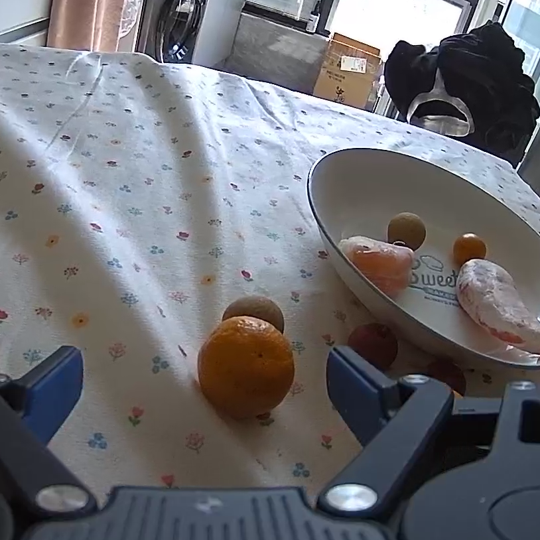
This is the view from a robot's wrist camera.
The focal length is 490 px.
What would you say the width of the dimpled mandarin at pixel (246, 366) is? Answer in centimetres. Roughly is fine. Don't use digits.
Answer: four centimetres
